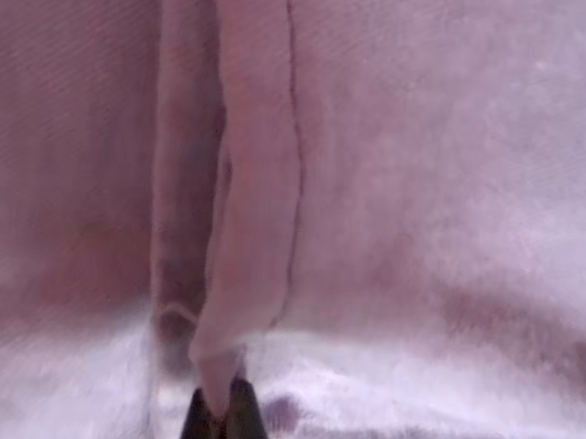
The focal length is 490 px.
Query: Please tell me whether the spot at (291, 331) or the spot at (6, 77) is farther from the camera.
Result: The spot at (291, 331).
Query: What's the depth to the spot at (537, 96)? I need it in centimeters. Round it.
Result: Roughly 9 cm.
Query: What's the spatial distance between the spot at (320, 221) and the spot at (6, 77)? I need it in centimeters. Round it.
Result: Roughly 7 cm.
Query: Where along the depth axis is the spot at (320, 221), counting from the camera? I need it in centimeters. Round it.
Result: Roughly 10 cm.
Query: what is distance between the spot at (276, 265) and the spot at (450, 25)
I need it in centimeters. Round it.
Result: Roughly 5 cm.
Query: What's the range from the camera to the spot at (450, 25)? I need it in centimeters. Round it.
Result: Roughly 9 cm.
